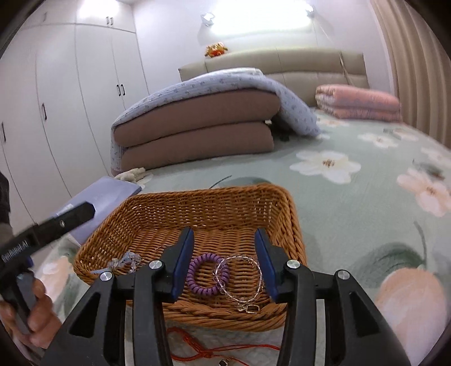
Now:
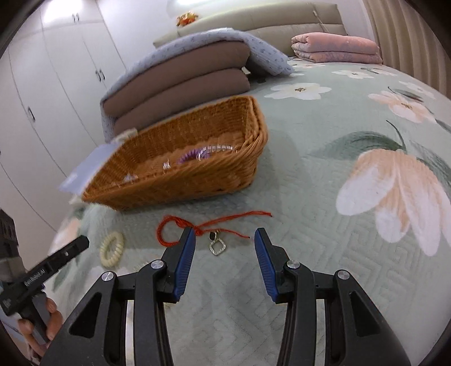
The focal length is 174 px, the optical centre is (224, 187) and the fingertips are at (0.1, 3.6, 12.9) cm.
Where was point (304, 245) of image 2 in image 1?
out of view
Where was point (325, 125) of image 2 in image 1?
[356, 231]
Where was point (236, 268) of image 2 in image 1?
out of view
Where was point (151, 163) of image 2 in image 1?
[157, 236]
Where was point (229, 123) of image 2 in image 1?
[253, 216]
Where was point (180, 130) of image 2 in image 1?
[194, 208]
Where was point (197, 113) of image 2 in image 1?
[217, 194]
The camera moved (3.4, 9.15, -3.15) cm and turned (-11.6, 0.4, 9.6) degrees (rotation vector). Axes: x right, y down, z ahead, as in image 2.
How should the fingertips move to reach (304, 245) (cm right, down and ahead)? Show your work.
In image 1: out of view, so can't triangulate
Depth by eye ≈ 12.5 cm
Right of the camera ≈ 6.5 cm
Down from the camera ≈ 4.7 cm
Offset = (right, down, depth) - fingertips = (6.5, 4.7, 12.5) - (0.1, 3.6, 12.9) = (6.4, 1.1, -0.4) cm
If I closed now, would that point be between the fingertips? no
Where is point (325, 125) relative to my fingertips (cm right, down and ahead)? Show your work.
In image 1: (356, 231)
Lens distortion: too large to triangulate
Depth by eye ≈ 23.2 cm
Right of the camera ≈ 16.3 cm
Down from the camera ≈ -10.0 cm
Offset = (right, down, depth) - fingertips = (16.3, -10.0, 23.2) - (0.1, 3.6, 12.9) = (16.2, -13.6, 10.3) cm
If I closed now, would that point be between the fingertips? no
